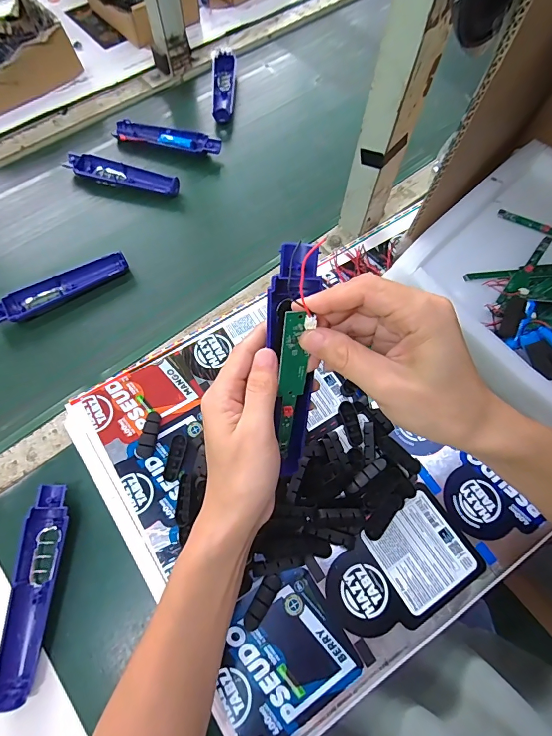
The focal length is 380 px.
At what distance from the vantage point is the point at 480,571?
0.355 meters

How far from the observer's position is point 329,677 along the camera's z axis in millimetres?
325

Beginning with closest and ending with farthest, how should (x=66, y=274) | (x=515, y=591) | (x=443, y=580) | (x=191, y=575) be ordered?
(x=191, y=575) → (x=443, y=580) → (x=66, y=274) → (x=515, y=591)

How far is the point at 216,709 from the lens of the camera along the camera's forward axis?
0.320 meters

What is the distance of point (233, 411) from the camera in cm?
25.9

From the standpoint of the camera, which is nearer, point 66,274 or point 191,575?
point 191,575

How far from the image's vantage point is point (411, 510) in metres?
0.379

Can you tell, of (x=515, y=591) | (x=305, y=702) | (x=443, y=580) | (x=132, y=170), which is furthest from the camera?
(x=515, y=591)

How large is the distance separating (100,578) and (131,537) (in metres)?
0.045

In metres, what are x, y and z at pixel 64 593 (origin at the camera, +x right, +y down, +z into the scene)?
(-0.198, 0.211, 0.357)

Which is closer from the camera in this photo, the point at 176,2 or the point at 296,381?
the point at 296,381

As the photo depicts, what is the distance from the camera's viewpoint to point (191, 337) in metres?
0.450

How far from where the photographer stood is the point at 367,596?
1.146ft

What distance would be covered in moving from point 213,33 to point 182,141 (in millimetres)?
327

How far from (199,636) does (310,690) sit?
0.144 metres

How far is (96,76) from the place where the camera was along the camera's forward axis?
642mm

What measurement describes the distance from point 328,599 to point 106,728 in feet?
0.623

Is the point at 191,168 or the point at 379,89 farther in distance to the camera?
the point at 191,168

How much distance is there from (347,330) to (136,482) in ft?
0.887

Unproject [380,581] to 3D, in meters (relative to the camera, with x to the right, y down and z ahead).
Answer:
(0.097, 0.198, 0.354)

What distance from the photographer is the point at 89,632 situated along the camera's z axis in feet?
1.137

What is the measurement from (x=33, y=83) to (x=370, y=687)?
0.882 meters

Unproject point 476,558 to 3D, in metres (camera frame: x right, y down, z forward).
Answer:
(0.189, 0.180, 0.359)
